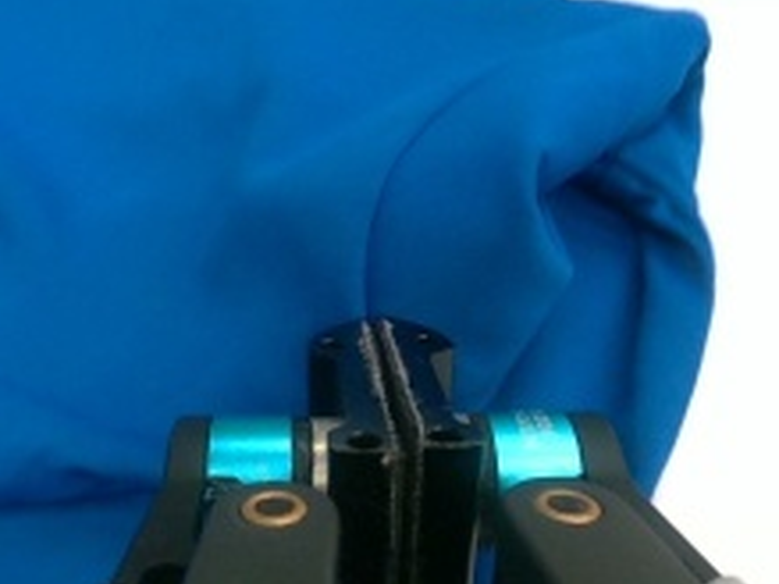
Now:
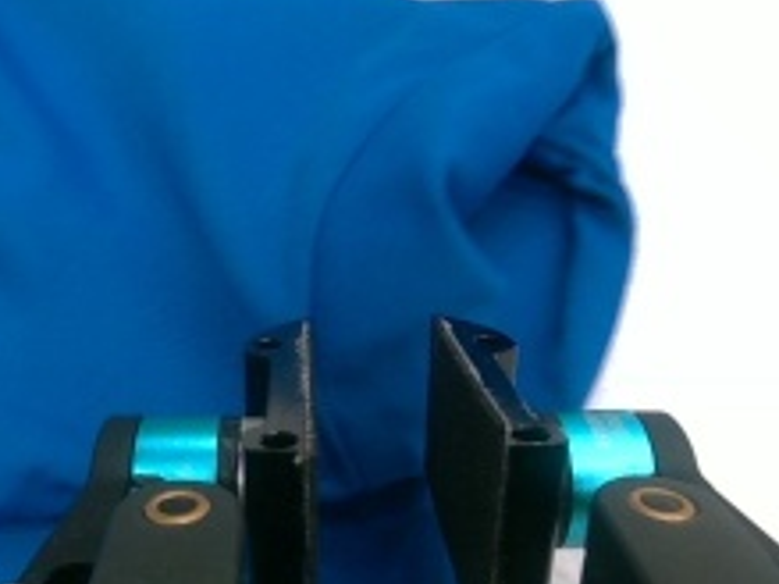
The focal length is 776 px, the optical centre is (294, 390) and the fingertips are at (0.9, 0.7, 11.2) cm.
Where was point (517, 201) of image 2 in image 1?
[584, 226]
